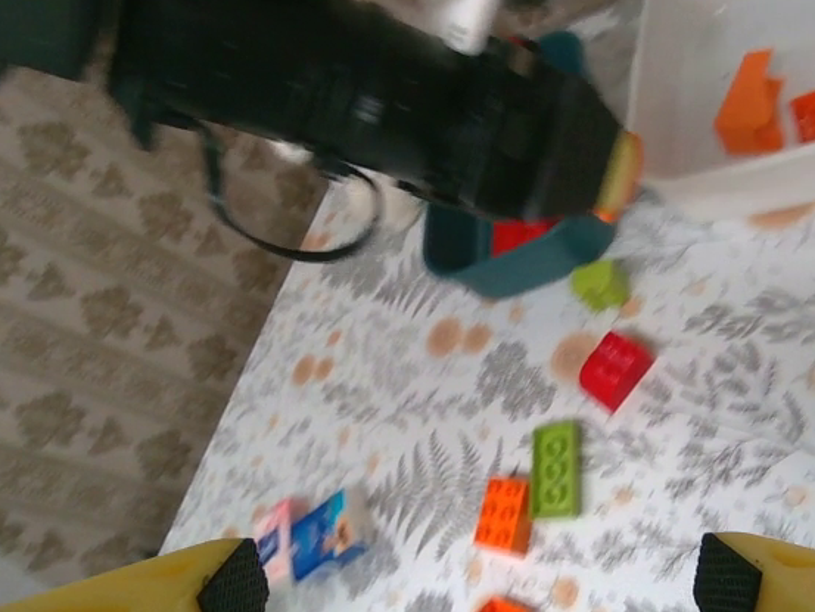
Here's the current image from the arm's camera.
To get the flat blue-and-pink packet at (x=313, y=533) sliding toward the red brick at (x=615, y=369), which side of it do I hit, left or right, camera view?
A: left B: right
A
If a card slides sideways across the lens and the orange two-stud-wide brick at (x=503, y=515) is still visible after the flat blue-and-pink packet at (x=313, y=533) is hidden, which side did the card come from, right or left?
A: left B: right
A
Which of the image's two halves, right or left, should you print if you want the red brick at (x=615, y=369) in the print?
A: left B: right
B
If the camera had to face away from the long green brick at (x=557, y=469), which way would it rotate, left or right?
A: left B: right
A
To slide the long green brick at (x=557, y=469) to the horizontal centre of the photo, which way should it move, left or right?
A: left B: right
A
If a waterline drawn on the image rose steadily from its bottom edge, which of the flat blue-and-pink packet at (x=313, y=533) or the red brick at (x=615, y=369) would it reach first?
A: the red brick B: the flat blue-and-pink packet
B
